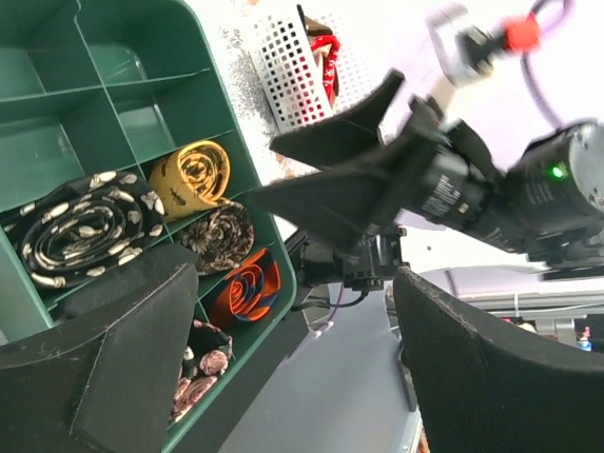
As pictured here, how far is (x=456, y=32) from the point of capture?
9.45 inches

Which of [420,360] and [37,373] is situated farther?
[420,360]

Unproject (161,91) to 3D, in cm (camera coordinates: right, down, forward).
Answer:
(-13.7, -13.2, 40.0)

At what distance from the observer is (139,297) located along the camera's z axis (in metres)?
0.108

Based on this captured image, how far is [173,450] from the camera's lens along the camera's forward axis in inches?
14.44

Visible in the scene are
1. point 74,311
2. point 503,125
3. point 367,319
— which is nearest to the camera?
point 74,311

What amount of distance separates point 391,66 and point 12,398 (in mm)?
755

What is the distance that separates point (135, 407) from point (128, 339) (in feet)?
0.057

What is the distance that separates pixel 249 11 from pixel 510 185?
0.482 metres

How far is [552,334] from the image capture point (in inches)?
29.04

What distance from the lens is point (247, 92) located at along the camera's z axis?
562 millimetres

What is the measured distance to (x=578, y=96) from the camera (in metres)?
0.622

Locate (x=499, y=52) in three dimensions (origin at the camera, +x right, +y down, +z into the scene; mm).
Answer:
(113, -100, 237)

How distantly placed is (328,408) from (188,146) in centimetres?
44.8

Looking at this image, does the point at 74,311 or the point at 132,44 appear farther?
the point at 132,44

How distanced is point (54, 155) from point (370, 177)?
24.6cm

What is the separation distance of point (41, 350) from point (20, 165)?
0.281 m

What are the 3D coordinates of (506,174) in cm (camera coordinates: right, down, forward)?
(13.8, -3.5, 28.0)

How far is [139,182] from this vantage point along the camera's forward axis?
0.298 meters

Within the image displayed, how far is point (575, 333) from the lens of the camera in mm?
717

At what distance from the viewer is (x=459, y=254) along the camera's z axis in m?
0.518

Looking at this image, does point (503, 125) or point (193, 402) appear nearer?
point (193, 402)

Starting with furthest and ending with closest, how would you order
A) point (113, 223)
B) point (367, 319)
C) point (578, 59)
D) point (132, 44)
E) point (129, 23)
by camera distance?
point (367, 319), point (578, 59), point (132, 44), point (129, 23), point (113, 223)
